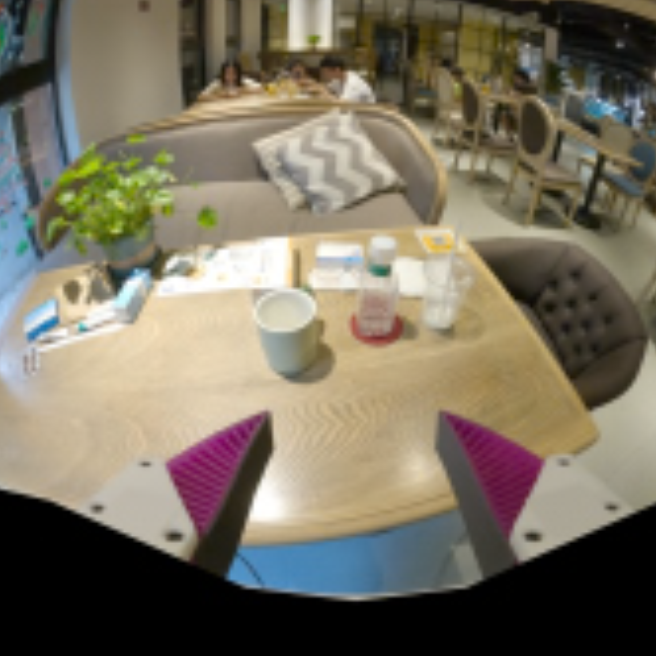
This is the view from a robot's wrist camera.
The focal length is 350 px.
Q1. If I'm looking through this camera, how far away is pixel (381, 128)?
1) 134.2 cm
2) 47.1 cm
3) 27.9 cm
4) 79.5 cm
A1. 1

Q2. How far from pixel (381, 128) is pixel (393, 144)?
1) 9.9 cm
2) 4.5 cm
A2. 1

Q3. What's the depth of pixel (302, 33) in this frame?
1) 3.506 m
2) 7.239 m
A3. 1

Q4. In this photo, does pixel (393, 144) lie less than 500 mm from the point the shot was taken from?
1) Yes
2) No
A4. 2

